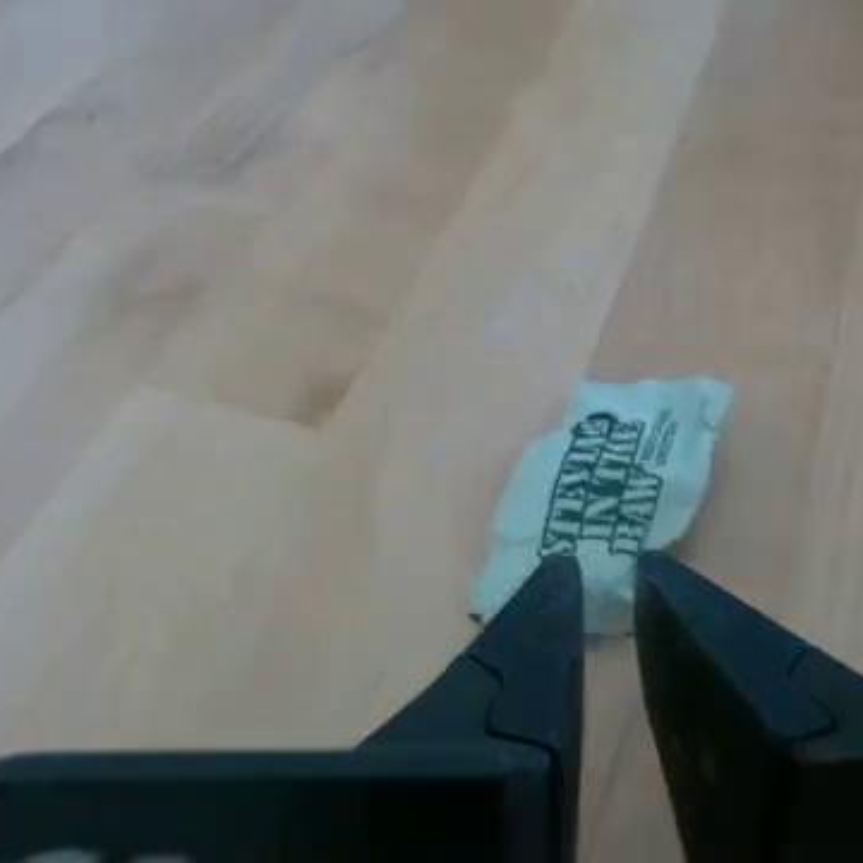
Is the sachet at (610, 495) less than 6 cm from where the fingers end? yes
